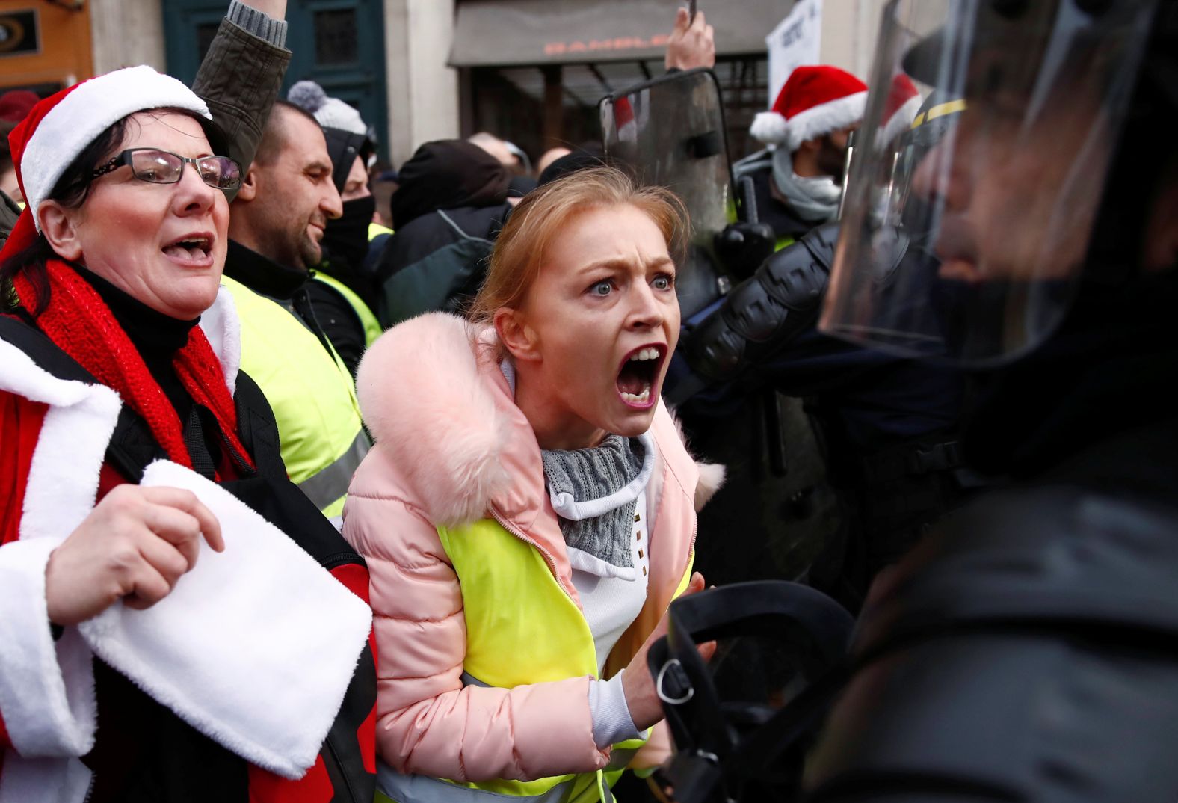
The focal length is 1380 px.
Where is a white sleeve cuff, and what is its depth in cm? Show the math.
Position in the image: (611, 712)
Opposite edges: (605, 680), (615, 743)
Size in pixels = √((615 - 605)² + (743 - 680)²) = 64 px
True size ≈ 6.2 cm
Depth = focal length · true size / size in pixels = 1380 · 6.2 / 64 = 133.7 cm
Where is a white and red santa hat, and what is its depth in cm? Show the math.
Position in the image: (812, 106)
Opposite edges: (753, 134), (862, 83)
Size in pixels = √((862 - 753)² + (134 - 83)²) = 120 px
True size ≈ 22.0 cm
Depth = focal length · true size / size in pixels = 1380 · 22.0 / 120 = 253.0 cm
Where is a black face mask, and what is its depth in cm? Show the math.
Position in the image: (349, 236)
Opposite edges: (335, 275), (365, 196)
Size in pixels = √((365 - 335)² + (275 - 196)²) = 85 px
True size ≈ 14.5 cm
Depth = focal length · true size / size in pixels = 1380 · 14.5 / 85 = 235.4 cm
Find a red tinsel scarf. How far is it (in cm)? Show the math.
Position in the image: (125, 361)
Opposite edges: (16, 276), (247, 453)
Size in pixels = √((247 - 16)² + (453 - 276)²) = 291 px
True size ≈ 26.9 cm
Depth = focal length · true size / size in pixels = 1380 · 26.9 / 291 = 127.6 cm
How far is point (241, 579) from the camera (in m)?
1.211
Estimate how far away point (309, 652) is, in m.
1.231
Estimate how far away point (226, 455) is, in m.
1.367
